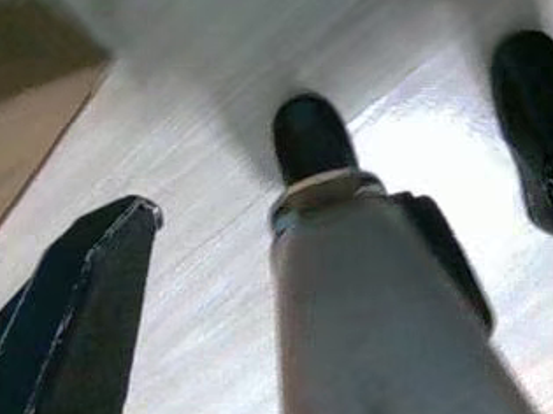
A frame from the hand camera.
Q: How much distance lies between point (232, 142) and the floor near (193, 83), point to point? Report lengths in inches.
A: 2.5 inches
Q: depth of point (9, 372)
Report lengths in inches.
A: 2.9 inches
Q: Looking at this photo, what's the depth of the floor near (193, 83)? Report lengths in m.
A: 0.634 meters
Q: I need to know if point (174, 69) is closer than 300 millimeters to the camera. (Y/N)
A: N
